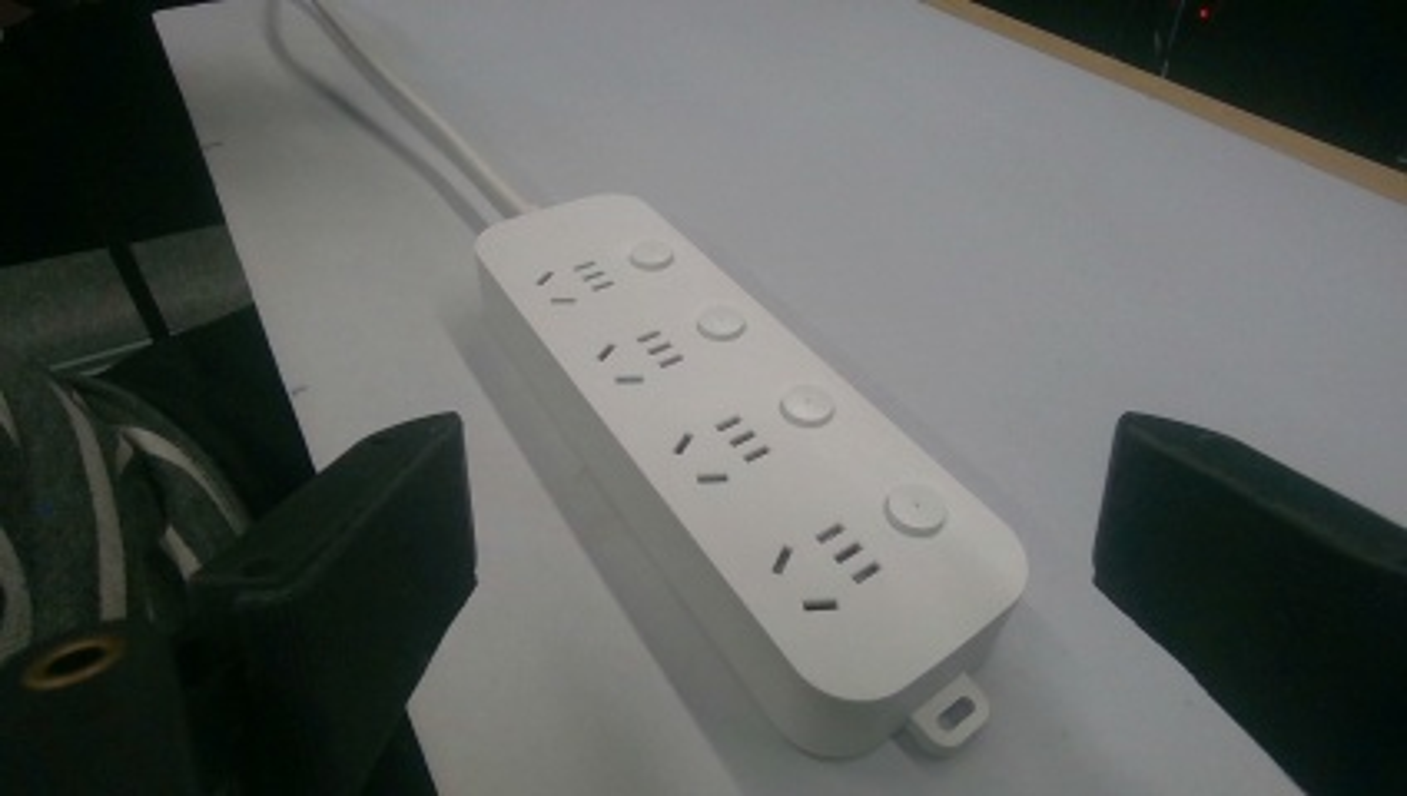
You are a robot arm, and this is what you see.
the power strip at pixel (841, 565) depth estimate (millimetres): 167
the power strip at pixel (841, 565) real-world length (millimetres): 212
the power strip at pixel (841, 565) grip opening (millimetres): 74
